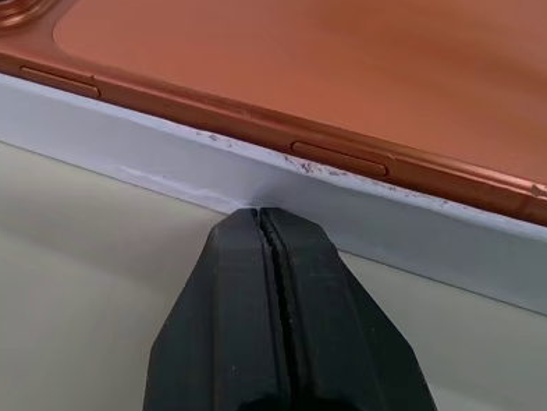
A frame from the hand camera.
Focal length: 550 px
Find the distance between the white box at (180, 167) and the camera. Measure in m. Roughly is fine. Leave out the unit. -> 0.10
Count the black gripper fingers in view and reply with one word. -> Two
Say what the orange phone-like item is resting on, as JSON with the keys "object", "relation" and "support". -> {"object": "orange phone-like item", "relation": "on", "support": "white box"}
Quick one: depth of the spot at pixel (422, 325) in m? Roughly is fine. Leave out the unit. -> 0.10
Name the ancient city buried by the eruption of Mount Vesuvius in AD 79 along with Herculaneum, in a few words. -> Pompeii
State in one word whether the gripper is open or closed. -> Closed
